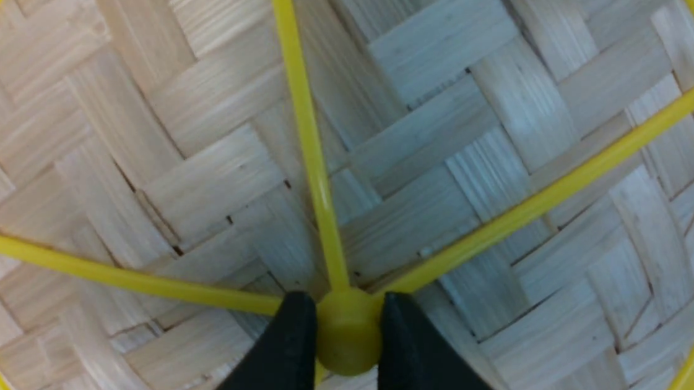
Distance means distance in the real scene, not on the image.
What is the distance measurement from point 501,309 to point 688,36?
75 mm

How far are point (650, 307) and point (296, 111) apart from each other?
0.331 ft

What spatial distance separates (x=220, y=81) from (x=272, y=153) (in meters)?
0.019

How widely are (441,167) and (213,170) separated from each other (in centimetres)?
5.2

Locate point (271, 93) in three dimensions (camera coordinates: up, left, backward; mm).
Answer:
(23, 17, -124)

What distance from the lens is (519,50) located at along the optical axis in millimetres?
124

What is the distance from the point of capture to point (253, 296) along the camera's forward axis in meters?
0.135

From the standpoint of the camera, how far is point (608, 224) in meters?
0.135

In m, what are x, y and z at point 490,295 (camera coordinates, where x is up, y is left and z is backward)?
(-0.024, -0.035, -0.136)

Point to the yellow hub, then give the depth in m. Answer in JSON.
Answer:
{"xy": [348, 338], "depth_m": 0.117}

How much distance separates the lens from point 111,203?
0.128 m

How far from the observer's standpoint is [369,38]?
0.399 ft

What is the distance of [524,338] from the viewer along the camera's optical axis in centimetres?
13.9

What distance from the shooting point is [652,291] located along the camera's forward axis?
0.464ft

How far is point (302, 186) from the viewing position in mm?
128
